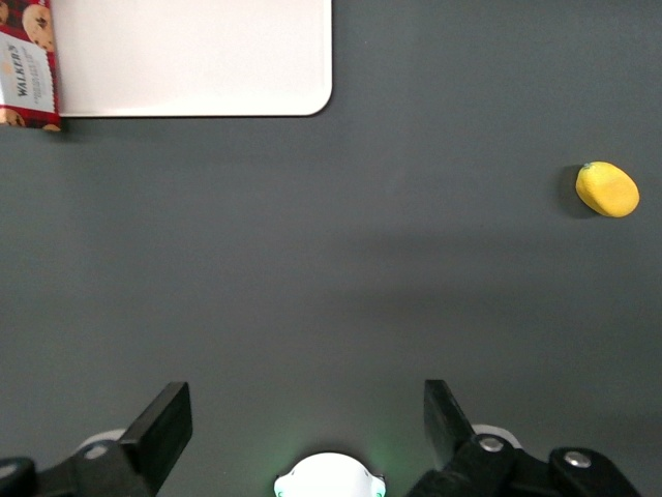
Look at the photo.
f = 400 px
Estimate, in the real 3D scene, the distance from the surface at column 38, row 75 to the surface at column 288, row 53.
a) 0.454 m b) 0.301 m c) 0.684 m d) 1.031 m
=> b)
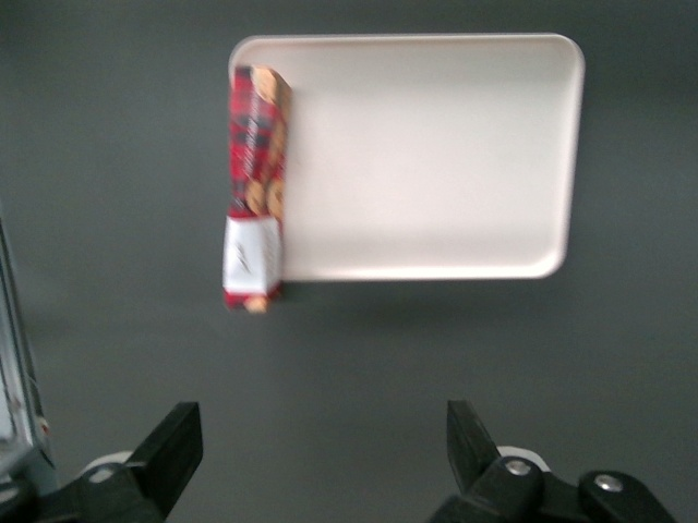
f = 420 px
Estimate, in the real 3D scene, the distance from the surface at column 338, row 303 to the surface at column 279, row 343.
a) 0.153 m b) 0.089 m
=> b)
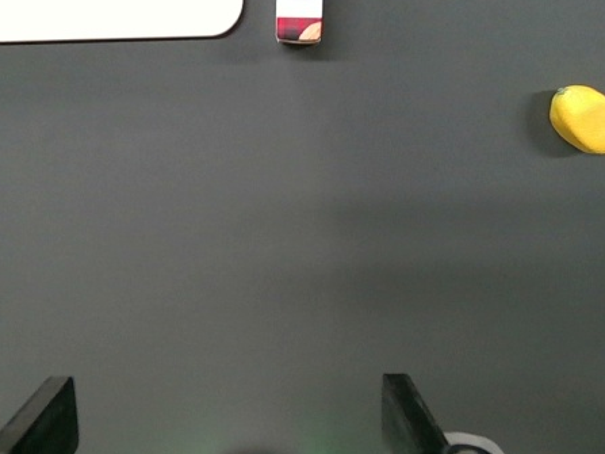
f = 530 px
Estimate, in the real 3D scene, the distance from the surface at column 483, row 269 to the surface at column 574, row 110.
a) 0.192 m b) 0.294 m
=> a)
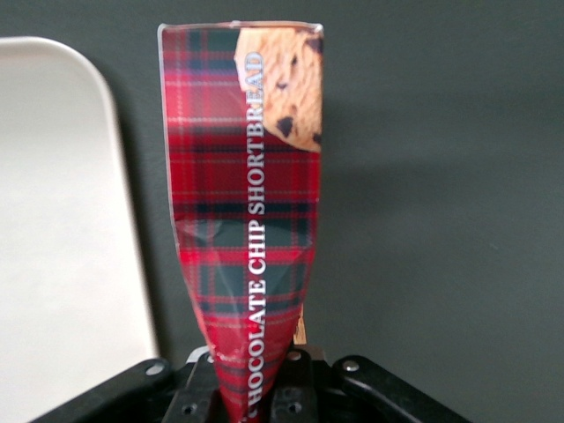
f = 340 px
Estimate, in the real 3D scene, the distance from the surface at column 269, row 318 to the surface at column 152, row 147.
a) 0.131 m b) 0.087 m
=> a)
